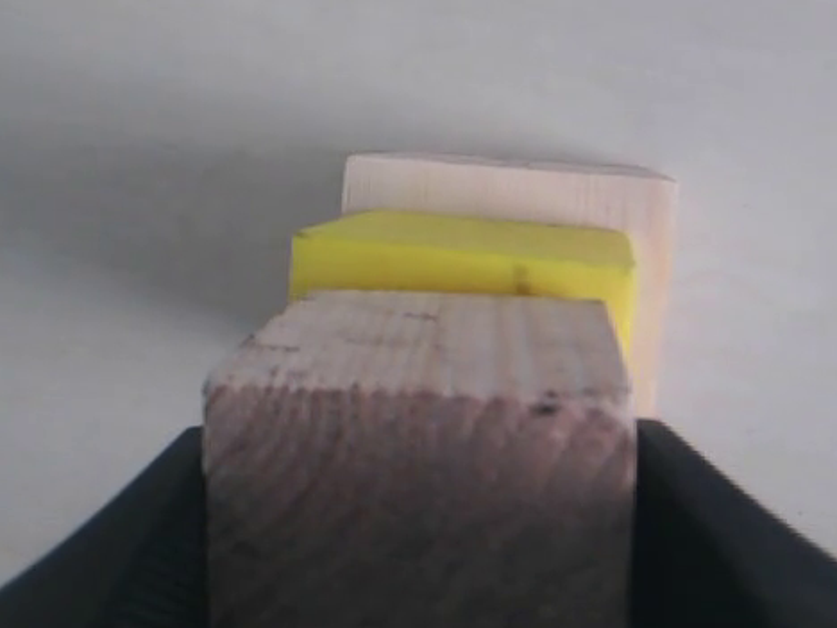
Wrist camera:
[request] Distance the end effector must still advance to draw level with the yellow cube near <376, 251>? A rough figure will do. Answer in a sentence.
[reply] The approach depth from the fingertips to the yellow cube near <376, 251> is about 4 cm.
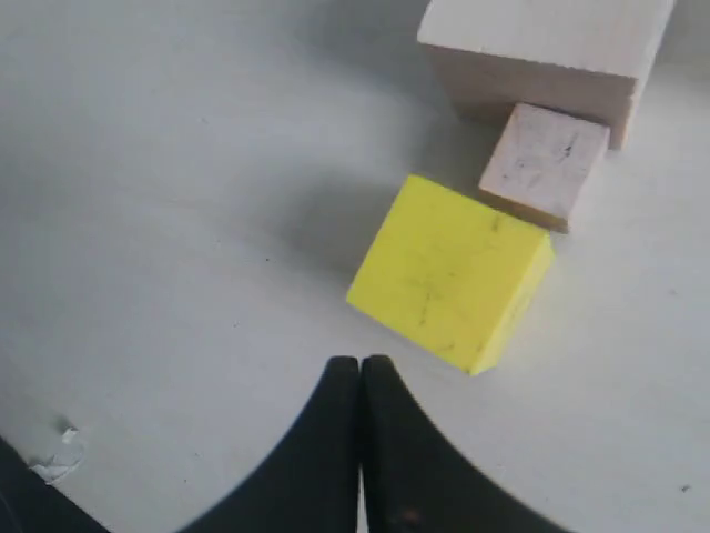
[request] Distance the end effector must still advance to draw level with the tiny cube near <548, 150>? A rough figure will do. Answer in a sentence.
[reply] The approach depth from the fingertips to the tiny cube near <548, 150> is about 12 cm.
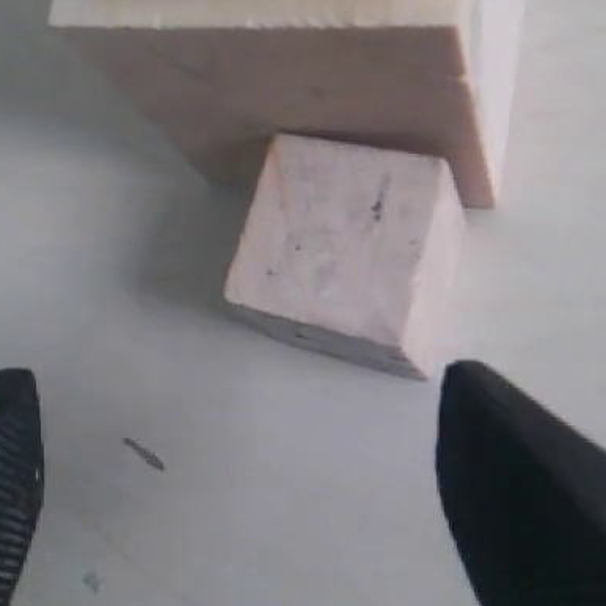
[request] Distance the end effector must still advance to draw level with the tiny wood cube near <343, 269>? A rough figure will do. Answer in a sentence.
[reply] The approach depth from the fingertips to the tiny wood cube near <343, 269> is about 4 cm.
